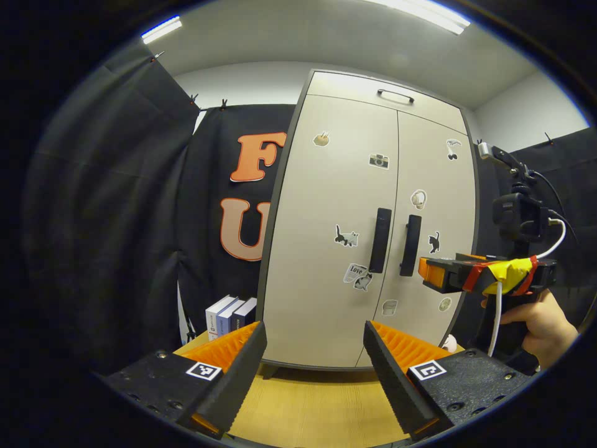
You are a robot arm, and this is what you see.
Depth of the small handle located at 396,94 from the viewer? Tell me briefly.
16.5 inches, roughly.
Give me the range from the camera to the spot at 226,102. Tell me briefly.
Its depth is about 39.2 inches.
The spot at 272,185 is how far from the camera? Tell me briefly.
About 35.1 inches.
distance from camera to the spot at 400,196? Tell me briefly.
Maybe 15.5 inches.
